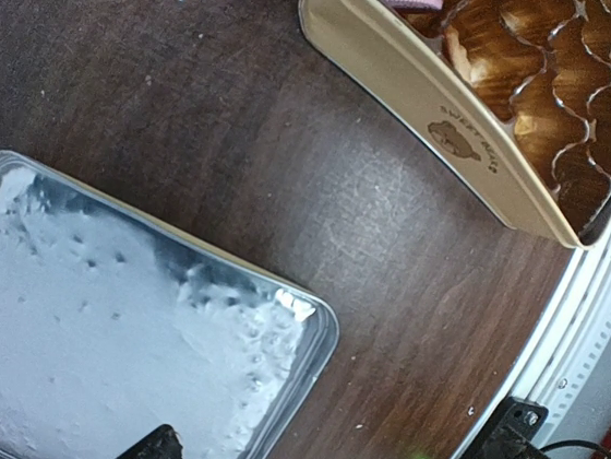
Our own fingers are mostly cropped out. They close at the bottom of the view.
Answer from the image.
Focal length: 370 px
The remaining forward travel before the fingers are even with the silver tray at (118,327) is six centimetres.
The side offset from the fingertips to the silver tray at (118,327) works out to ten centimetres to the left.
